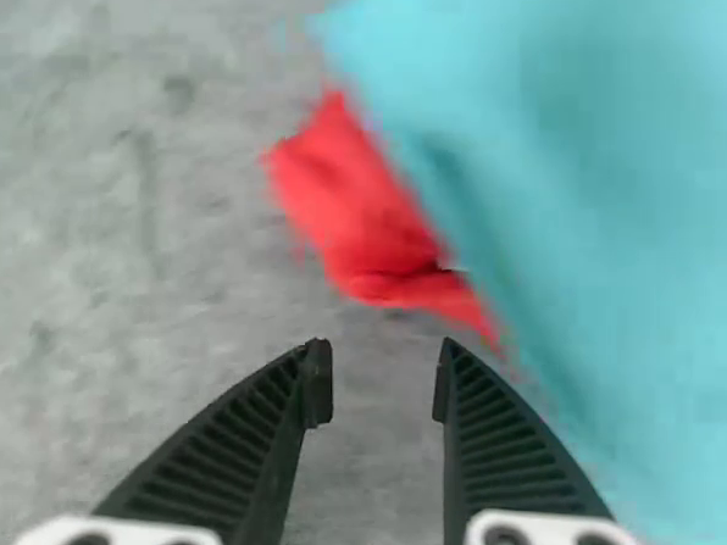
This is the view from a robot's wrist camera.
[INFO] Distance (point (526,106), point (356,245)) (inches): 2.4
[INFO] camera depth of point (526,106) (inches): 5.5
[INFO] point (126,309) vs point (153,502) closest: point (153,502)
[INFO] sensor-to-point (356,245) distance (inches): 6.4
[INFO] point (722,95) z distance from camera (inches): 5.3
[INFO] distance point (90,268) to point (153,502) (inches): 5.5
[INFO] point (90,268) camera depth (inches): 7.8
